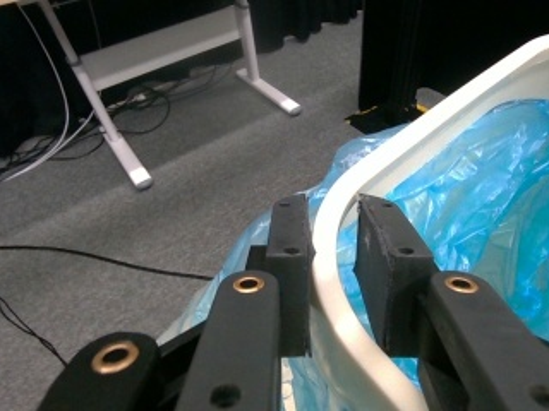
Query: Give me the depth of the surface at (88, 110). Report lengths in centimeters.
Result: The surface at (88, 110) sits about 172.8 centimeters away.
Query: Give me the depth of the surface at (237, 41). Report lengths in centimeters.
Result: The surface at (237, 41) sits about 204.6 centimeters away.
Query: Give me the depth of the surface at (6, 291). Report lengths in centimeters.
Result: The surface at (6, 291) sits about 124.9 centimeters away.
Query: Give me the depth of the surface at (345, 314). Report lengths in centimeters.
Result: The surface at (345, 314) sits about 7.8 centimeters away.
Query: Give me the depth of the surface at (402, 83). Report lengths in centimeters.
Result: The surface at (402, 83) sits about 141.3 centimeters away.
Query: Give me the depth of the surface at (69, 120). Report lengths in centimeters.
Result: The surface at (69, 120) sits about 171.8 centimeters away.
